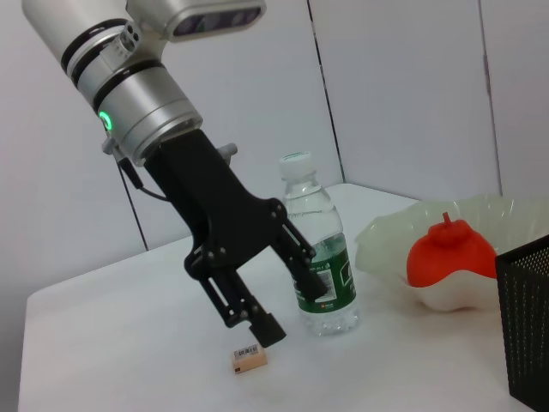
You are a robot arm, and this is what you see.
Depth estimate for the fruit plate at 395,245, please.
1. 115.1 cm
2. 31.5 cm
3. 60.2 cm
3
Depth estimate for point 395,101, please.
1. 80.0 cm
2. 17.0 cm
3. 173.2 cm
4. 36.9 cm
1
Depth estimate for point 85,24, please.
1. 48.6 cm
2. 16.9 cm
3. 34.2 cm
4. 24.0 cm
3
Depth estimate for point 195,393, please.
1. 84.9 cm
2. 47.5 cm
2
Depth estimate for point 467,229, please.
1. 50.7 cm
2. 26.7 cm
1
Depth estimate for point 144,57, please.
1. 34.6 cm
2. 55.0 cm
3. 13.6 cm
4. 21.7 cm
1
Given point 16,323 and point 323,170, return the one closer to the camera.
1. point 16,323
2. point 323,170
1
